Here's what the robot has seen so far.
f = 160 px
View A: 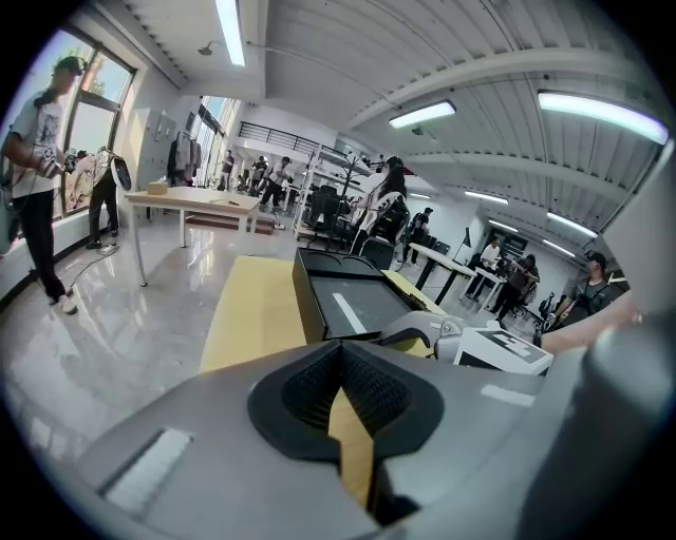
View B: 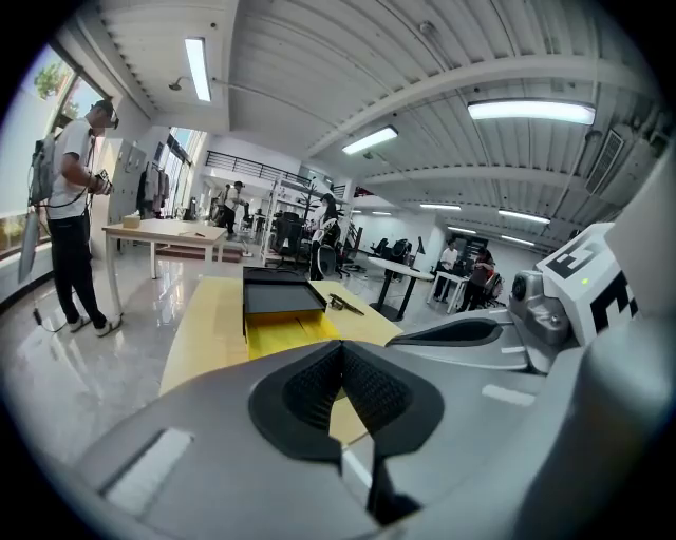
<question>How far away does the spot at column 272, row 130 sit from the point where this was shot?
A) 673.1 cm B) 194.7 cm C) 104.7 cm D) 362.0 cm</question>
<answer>A</answer>
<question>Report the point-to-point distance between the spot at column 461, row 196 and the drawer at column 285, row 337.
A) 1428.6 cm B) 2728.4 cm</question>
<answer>A</answer>
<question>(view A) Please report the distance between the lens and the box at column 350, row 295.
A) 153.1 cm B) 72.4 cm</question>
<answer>B</answer>
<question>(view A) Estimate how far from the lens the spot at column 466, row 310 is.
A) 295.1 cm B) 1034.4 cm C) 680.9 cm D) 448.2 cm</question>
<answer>C</answer>
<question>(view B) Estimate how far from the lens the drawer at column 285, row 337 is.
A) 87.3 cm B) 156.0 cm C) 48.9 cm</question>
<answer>A</answer>
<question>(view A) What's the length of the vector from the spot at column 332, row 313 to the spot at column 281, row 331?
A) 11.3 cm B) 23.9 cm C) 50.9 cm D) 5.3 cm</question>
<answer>B</answer>
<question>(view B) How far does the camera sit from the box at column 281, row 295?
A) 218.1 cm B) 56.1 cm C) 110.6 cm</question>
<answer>C</answer>
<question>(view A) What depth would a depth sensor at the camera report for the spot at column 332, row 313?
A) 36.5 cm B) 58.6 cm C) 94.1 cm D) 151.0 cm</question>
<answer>B</answer>
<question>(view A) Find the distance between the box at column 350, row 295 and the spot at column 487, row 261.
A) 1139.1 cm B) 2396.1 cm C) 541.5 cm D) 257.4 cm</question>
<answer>A</answer>
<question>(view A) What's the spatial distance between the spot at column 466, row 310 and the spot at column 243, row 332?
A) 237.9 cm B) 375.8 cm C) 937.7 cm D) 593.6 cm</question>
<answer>C</answer>
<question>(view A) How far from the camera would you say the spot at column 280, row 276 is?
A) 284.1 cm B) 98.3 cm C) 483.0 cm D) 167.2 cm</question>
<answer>B</answer>
